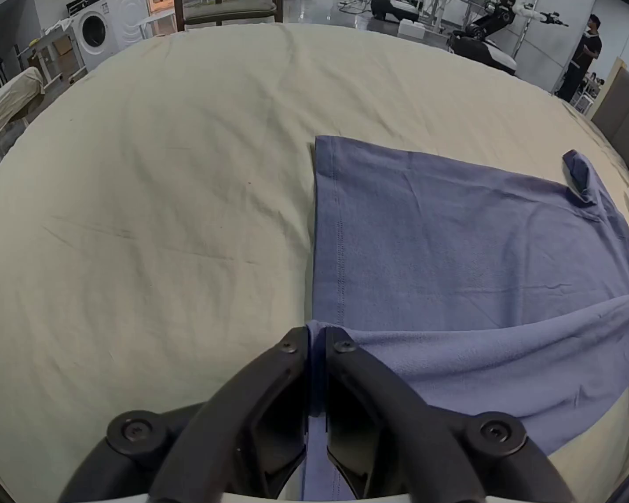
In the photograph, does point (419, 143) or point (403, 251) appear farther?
point (419, 143)

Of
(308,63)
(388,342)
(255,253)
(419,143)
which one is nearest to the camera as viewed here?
(388,342)

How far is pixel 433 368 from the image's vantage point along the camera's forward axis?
0.141 metres

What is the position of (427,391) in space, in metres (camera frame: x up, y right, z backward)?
(-0.095, 0.074, -0.140)

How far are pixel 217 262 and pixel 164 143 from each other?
0.179 metres

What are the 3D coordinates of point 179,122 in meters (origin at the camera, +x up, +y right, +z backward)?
(0.162, -0.177, -0.261)

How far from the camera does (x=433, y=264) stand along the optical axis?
7.49 inches

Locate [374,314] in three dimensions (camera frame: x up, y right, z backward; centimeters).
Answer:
(-4.4, 4.1, -16.7)

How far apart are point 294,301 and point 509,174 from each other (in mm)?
319

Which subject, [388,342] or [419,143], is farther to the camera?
[419,143]

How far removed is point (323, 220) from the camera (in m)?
0.204

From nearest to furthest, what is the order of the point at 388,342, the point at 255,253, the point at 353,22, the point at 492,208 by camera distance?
the point at 388,342 < the point at 255,253 < the point at 492,208 < the point at 353,22

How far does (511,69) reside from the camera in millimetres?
1405

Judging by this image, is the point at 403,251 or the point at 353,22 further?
the point at 353,22

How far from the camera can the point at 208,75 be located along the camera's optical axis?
1.073 ft

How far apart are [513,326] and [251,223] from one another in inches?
9.28

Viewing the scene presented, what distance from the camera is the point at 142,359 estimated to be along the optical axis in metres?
0.146

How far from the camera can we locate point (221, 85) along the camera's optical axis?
0.308m

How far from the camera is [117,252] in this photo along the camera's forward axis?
180 millimetres

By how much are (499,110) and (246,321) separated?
56.5cm

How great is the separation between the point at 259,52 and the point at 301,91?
8.03 inches

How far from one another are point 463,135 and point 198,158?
349 mm

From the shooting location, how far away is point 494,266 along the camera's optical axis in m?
0.192
